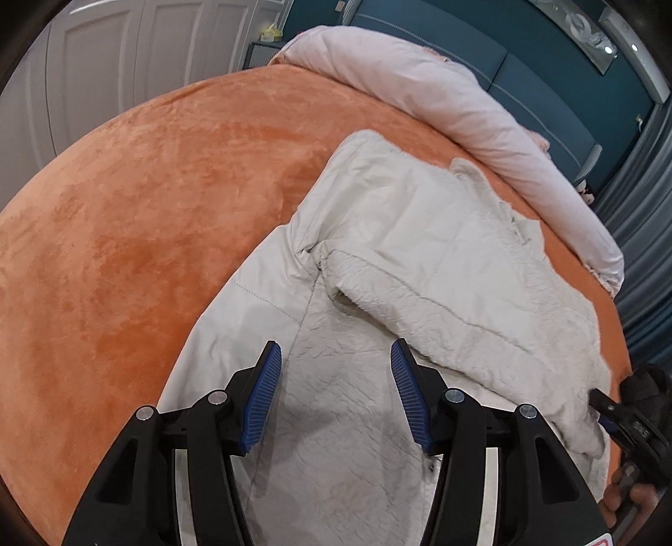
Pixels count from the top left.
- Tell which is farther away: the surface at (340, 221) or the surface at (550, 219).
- The surface at (550, 219)
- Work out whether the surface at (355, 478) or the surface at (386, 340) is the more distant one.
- The surface at (386, 340)
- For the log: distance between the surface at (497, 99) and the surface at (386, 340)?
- 1.616 m
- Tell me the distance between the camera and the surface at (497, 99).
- 0.998 m
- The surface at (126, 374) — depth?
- 0.105 m
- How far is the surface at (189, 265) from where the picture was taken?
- 0.159 m
